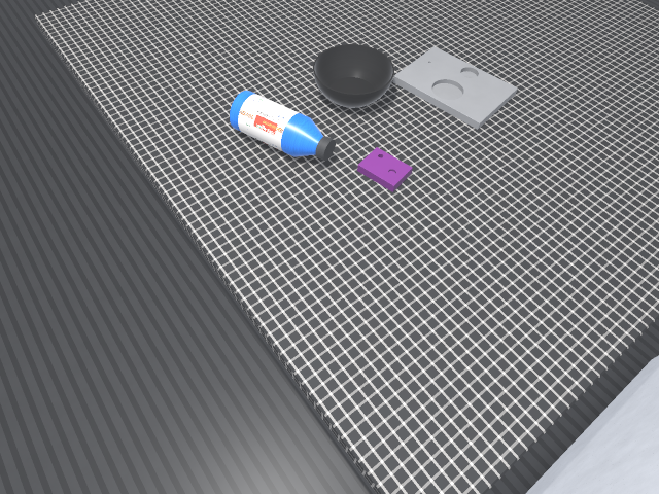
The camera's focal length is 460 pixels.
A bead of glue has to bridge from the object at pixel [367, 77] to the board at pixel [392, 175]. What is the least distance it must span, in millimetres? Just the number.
77
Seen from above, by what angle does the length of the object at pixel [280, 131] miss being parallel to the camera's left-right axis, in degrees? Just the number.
32
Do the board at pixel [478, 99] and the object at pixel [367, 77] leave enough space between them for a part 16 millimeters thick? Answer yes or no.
Yes
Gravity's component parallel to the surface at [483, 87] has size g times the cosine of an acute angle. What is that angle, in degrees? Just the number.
90
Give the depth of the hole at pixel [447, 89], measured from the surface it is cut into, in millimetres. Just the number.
7
